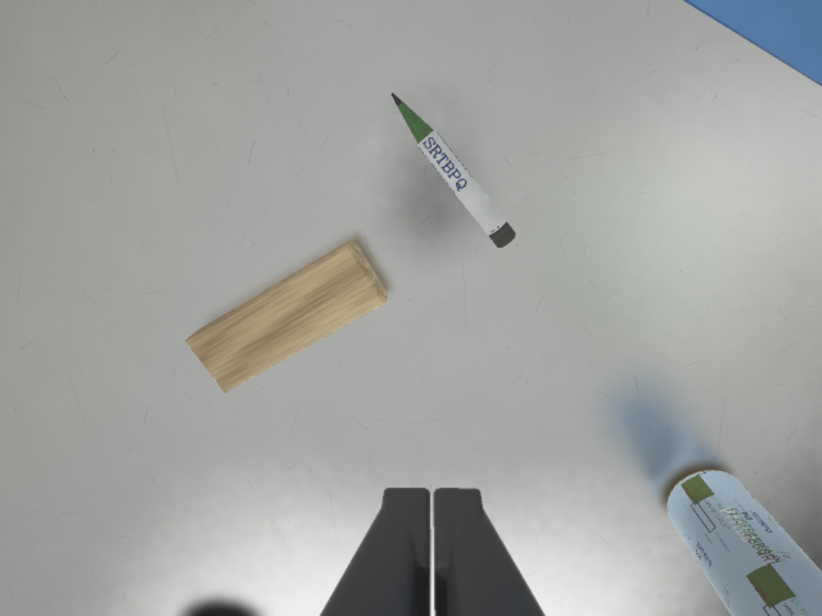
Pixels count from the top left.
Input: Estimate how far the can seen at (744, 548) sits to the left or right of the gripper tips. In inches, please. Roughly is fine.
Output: 7 in to the right
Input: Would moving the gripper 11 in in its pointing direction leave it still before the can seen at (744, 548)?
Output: no
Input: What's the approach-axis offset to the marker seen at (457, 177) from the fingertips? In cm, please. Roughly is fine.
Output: 21 cm
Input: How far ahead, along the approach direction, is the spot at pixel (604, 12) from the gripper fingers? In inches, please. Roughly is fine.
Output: 9 in
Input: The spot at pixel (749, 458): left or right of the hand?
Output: right
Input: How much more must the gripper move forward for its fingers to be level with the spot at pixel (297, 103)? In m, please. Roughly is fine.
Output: 0.22 m
